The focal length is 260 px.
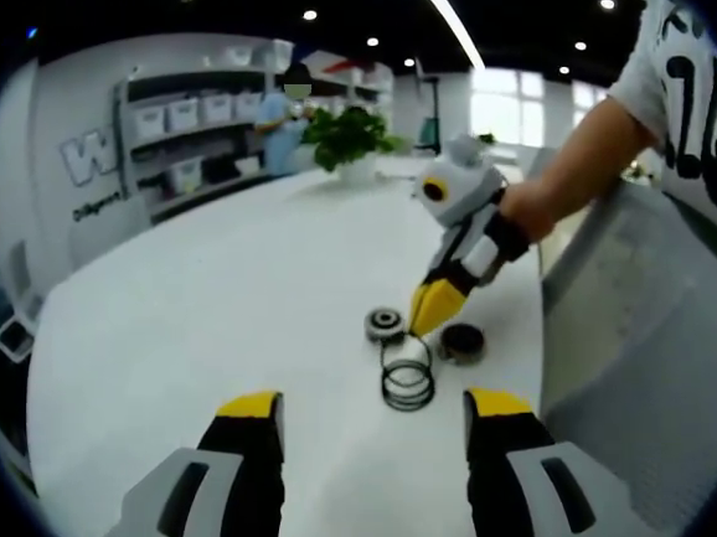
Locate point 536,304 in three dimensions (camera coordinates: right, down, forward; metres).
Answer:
(0.223, 0.045, 0.276)

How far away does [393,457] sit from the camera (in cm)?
14.9

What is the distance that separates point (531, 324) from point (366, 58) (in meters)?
5.090

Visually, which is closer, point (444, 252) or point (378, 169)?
point (444, 252)

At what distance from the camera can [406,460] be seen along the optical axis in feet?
0.477

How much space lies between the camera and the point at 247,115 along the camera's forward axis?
1942mm

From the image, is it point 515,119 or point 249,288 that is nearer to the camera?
point 249,288

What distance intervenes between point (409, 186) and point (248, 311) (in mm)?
745

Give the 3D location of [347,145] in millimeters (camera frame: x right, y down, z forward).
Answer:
(-38, -413, 824)

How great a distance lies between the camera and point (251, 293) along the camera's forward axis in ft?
1.157

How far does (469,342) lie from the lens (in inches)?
8.52

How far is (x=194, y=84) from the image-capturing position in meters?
1.647

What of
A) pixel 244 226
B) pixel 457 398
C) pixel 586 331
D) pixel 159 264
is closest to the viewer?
pixel 457 398

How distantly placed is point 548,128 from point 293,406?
5317 millimetres

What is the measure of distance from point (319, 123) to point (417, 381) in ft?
2.923

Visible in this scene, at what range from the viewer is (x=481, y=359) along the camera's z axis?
0.219 meters

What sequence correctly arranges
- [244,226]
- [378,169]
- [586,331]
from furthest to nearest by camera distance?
[378,169], [244,226], [586,331]

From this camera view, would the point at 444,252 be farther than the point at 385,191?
No

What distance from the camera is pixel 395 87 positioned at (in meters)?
4.360

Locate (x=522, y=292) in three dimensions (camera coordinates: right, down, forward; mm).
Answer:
(219, 31, 303)

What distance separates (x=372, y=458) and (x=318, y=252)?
353 mm

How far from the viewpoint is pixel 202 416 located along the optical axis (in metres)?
0.177

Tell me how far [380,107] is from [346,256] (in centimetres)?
436.5
